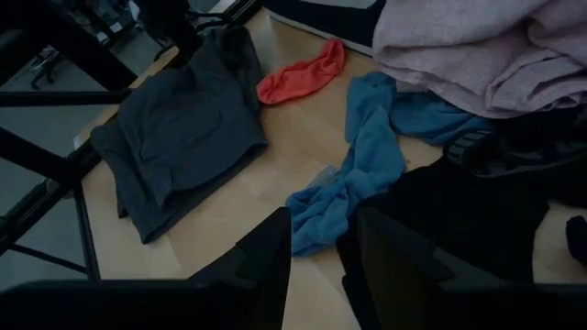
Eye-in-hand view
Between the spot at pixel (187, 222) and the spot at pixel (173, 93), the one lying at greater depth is the spot at pixel (173, 93).
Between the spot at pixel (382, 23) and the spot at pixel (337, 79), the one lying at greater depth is the spot at pixel (337, 79).
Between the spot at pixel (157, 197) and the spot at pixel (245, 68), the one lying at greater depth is the spot at pixel (245, 68).
